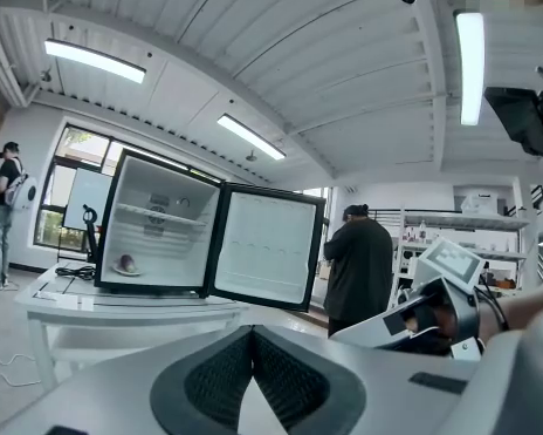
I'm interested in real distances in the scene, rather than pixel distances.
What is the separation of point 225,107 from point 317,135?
4.886ft

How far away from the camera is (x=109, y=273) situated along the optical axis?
43.3 cm

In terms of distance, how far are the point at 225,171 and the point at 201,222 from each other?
3575 mm

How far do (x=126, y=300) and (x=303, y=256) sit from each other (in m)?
0.66

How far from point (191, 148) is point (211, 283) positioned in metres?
3.51

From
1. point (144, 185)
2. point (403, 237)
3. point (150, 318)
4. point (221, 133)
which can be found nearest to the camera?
point (150, 318)

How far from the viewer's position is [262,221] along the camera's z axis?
0.70 metres

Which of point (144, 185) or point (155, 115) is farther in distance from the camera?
point (155, 115)

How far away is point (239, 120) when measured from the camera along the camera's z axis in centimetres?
263.8

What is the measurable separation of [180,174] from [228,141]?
299.2 cm

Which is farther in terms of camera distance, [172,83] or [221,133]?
[221,133]

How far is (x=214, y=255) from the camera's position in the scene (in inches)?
25.66

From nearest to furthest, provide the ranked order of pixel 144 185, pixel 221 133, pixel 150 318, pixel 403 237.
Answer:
pixel 150 318 → pixel 144 185 → pixel 403 237 → pixel 221 133

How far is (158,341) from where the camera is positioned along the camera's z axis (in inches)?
20.38

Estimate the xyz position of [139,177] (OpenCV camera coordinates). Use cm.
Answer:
(-51.5, -17.4, 59.0)

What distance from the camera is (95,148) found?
2.28 m

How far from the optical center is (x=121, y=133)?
2445 mm

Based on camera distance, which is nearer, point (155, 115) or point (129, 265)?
point (129, 265)

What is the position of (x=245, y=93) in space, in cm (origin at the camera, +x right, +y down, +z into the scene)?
(-28.4, -154.0, 197.4)

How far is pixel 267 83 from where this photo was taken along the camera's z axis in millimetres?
1930

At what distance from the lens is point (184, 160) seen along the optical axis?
3506 millimetres

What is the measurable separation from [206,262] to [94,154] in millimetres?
3641

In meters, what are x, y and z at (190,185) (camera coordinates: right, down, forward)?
(-0.340, -0.141, 0.700)
